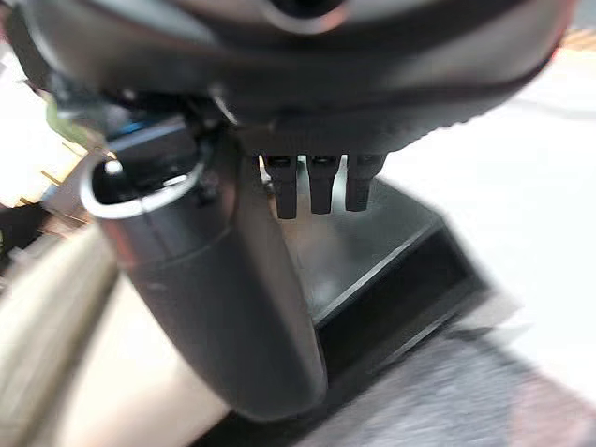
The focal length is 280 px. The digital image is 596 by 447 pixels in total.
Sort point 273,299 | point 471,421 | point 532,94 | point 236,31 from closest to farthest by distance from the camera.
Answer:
point 236,31
point 273,299
point 471,421
point 532,94

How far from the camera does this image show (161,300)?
60 mm

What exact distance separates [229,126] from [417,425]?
1.723 feet

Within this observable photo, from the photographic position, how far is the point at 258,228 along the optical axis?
2.44 inches

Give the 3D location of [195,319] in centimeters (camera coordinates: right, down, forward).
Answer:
(-2.3, 2.1, 6.2)

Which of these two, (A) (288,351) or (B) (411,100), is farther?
(A) (288,351)

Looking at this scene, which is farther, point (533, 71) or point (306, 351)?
point (306, 351)

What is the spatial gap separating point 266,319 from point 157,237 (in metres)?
0.032

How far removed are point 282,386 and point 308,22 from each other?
8.7 cm

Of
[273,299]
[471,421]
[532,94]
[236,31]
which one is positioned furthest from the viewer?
[532,94]

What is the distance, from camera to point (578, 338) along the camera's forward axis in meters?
0.370

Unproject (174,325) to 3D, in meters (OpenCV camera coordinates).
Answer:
(-0.028, 0.023, 0.064)

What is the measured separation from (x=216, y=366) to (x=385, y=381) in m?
0.519

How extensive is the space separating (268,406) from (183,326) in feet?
0.140

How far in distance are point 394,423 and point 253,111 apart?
54.2 centimetres

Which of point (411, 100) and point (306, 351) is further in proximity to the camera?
point (306, 351)

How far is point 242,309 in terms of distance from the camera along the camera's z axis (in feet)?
0.209

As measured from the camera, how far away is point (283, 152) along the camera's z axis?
8.1 cm

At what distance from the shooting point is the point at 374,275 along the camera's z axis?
1.401ft

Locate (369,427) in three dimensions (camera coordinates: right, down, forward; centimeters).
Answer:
(12.0, 34.3, 46.5)

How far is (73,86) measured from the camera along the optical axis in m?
0.051

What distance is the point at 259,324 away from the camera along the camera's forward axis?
68mm

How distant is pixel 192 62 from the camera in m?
0.046
